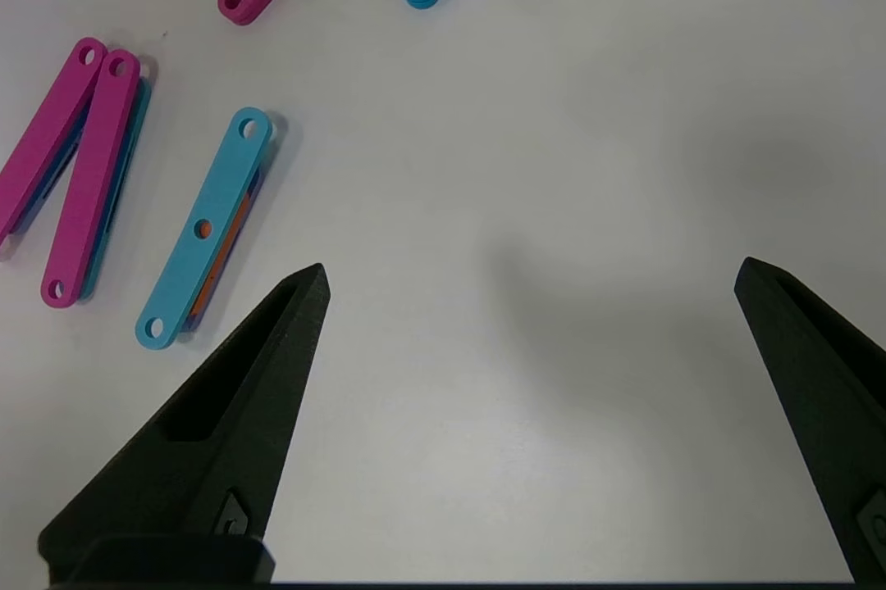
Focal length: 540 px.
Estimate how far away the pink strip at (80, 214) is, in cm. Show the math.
Actual size ~ 12.8 cm
Edge pixels: (56, 307), (125, 51)
Size in the image = sqrt((125 - 56)**2 + (307 - 51)**2) = 265 px
Distance = focal length * actual size / size in the image = 540 * 12.8 / 265 = 26.1 cm
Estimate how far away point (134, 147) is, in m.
0.27
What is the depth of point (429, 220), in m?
0.23
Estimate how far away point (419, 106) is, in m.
0.24
